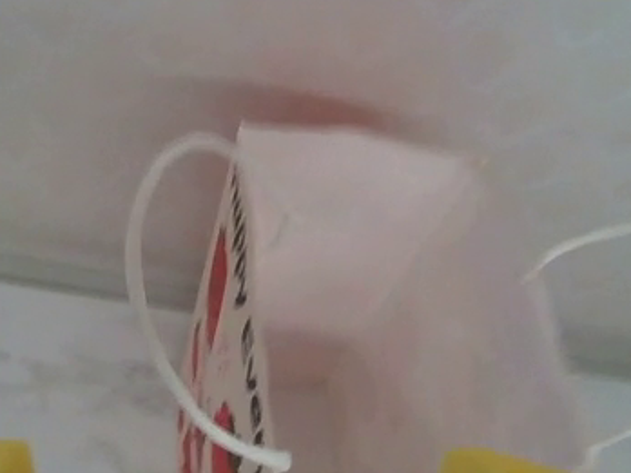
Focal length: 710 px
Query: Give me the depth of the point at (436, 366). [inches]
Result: About 14 in from the camera.
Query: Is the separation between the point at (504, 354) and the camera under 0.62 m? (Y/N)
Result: Y
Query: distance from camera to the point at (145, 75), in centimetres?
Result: Around 39 cm.
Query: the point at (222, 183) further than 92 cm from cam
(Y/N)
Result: N
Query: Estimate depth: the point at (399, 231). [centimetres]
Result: 37 cm or so.
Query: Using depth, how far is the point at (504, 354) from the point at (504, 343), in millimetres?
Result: My estimate is 5 mm.
